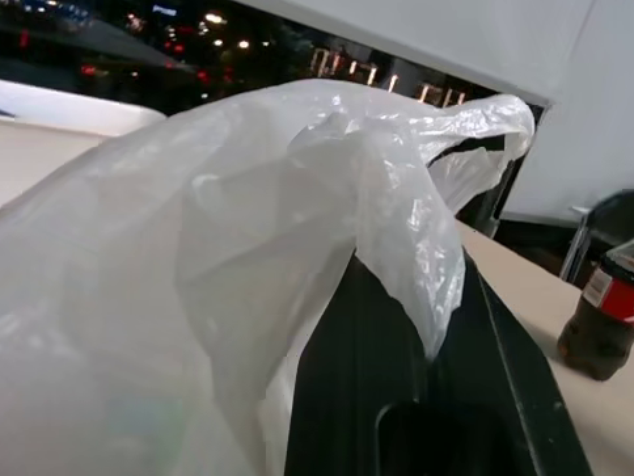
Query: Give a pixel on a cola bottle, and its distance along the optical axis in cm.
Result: (612, 314), 43.6 centimeters
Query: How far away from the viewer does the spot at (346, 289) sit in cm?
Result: around 6.8 centimeters
